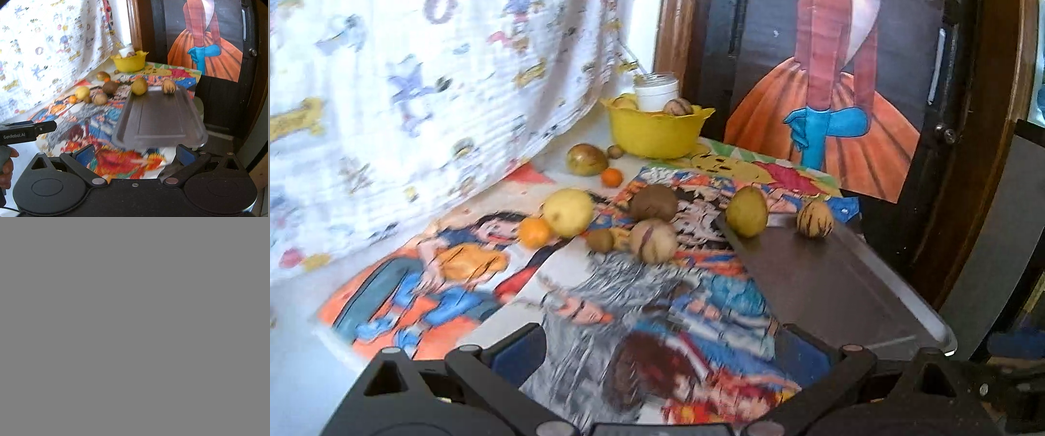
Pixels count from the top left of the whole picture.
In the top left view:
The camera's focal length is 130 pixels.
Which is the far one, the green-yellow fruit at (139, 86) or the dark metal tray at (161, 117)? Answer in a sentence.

For the green-yellow fruit at (139, 86) versus the dark metal tray at (161, 117), the deeper object is the green-yellow fruit.

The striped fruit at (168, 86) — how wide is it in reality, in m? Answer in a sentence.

From the image, the width of the striped fruit at (168, 86) is estimated at 0.051 m.

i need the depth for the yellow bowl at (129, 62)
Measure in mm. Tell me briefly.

The yellow bowl at (129, 62) sits 614 mm from the camera.

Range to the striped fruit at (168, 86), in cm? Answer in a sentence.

Seen from the camera, the striped fruit at (168, 86) lies at a depth of 40.1 cm.

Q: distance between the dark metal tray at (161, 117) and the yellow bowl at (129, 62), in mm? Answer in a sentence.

Taking depth into account, the dark metal tray at (161, 117) and the yellow bowl at (129, 62) are 409 mm apart.

